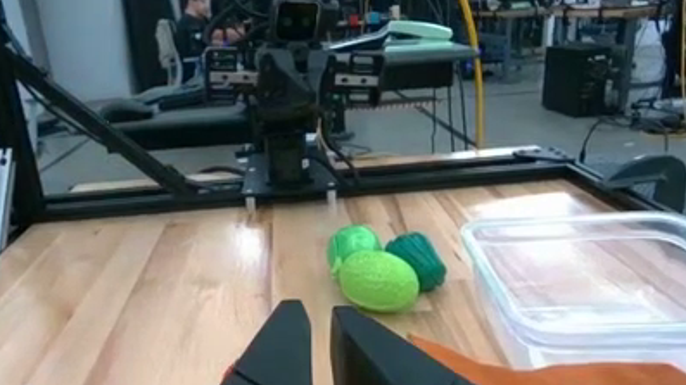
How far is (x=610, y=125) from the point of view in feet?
14.28

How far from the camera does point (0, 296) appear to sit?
52.2cm

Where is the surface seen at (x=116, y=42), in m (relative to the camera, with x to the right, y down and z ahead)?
(-2.094, -1.395, 5.043)

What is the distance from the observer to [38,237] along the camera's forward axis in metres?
0.68

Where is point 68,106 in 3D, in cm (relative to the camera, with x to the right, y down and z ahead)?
(-35.6, -11.3, 69.3)

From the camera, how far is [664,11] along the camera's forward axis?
4.34 m

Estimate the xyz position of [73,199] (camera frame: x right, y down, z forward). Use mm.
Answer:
(-394, 9, 774)

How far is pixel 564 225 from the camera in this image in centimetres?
47.2

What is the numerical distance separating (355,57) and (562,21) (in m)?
5.04

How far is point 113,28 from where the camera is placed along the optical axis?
16.445 feet

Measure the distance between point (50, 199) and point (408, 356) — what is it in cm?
81.7

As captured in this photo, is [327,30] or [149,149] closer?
[327,30]

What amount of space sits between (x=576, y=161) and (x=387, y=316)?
1.484ft

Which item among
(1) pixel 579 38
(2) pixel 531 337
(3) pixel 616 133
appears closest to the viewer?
(2) pixel 531 337

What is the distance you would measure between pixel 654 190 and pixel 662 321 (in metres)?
0.29

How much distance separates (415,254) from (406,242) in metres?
0.02

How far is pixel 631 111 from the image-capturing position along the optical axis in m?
4.37

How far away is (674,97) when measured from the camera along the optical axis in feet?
14.45

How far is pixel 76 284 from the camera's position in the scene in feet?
1.78

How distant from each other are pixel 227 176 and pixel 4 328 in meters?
0.45

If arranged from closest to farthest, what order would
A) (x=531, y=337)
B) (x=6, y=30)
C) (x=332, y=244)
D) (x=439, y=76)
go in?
(x=531, y=337) < (x=332, y=244) < (x=6, y=30) < (x=439, y=76)

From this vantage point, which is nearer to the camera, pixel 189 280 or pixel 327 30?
pixel 189 280

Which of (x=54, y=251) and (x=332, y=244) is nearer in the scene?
(x=332, y=244)
